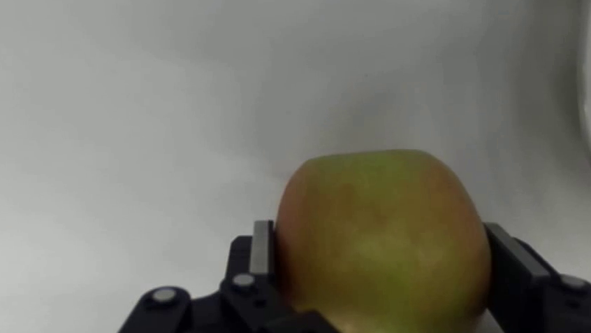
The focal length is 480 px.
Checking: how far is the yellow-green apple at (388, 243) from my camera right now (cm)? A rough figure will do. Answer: 13 centimeters
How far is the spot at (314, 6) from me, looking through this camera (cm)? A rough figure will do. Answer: 16 centimeters
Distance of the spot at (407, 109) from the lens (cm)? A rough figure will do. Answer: 17 centimeters
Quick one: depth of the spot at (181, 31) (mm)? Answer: 160 millimeters
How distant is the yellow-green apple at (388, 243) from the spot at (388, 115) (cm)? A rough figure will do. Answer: 6 centimeters
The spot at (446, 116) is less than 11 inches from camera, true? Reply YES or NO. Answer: YES
